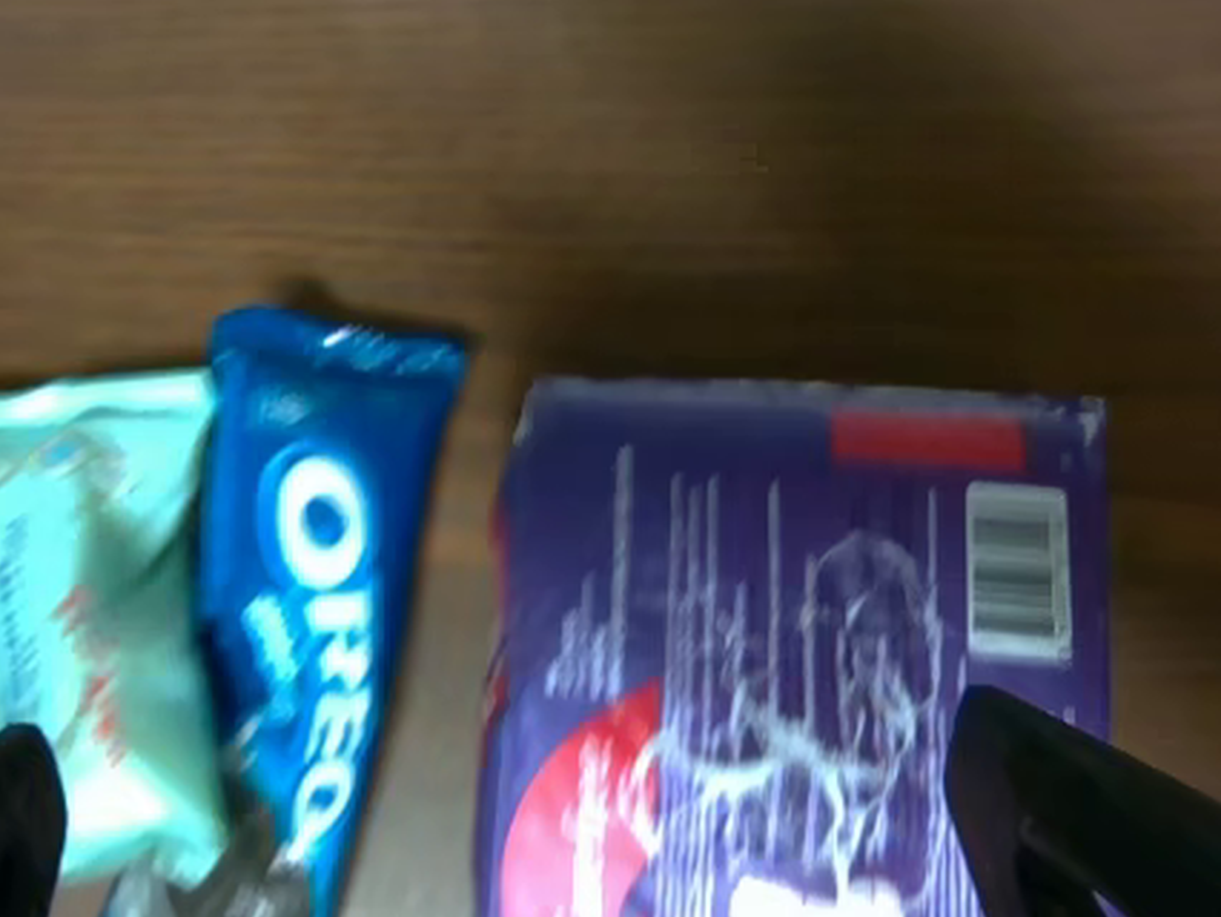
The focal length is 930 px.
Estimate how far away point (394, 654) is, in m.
0.223
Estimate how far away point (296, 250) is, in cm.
25.9
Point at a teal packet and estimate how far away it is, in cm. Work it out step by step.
Location: (58, 468)
Edges: (59, 383), (72, 878)
Size in pixels = √((72 − 59)² + (878 − 383)²) = 495 px
Physical size ≈ 11.8 cm
Distance = focal length × physical size ÷ size in pixels = 930 × 11.8 ÷ 495 = 22.2 cm
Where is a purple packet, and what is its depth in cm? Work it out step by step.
Location: (803, 557)
Edges: (491, 677), (1107, 677)
Size in pixels = 1107 − 491 = 616 px
Physical size ≈ 11.3 cm
Distance = focal length × physical size ÷ size in pixels = 930 × 11.3 ÷ 616 = 17.1 cm
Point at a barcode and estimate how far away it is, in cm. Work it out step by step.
Location: (1018, 620)
Edges: (1015, 484), (1021, 656)
Size in pixels = √((1021 − 1015)² + (656 − 484)²) = 172 px
Physical size ≈ 3.2 cm
Distance = focal length × physical size ÷ size in pixels = 930 × 3.2 ÷ 172 = 17.3 cm
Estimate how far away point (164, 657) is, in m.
0.213
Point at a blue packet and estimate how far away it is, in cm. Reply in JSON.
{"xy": [336, 391], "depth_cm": 22.0}
